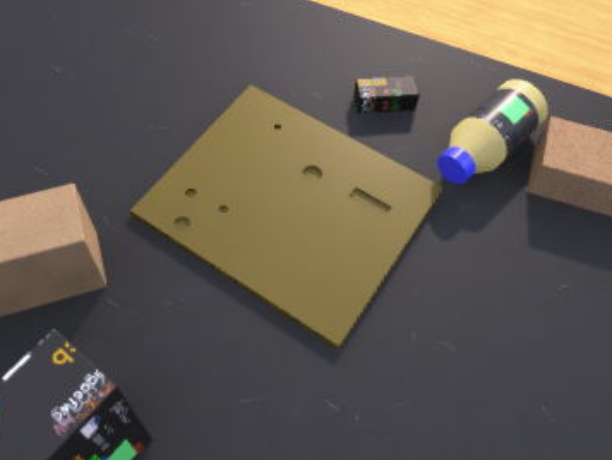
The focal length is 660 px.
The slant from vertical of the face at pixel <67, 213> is 89°.
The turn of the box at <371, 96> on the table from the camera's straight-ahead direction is 80°.
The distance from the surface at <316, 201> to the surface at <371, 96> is 0.119 meters.
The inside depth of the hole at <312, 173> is 0.004 meters.
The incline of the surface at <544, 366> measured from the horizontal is 0°.
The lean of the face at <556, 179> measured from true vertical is 1°.
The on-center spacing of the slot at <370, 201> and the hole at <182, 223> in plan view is 0.160 meters.
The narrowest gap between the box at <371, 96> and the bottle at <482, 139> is 0.048 meters.
